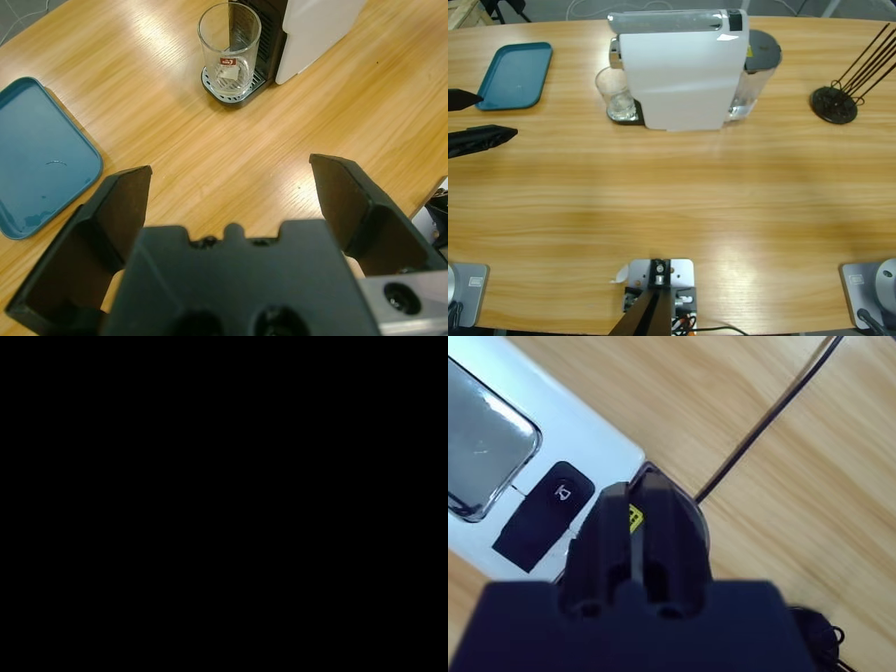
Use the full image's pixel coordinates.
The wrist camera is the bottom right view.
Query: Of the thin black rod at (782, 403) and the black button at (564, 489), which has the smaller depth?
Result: the black button
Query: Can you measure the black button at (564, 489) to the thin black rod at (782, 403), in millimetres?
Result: 322 millimetres
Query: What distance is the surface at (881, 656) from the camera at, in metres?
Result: 0.441 metres
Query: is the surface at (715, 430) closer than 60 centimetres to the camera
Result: yes
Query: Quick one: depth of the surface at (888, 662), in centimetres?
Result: 44.3 centimetres
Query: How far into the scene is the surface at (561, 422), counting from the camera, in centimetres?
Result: 14.4 centimetres
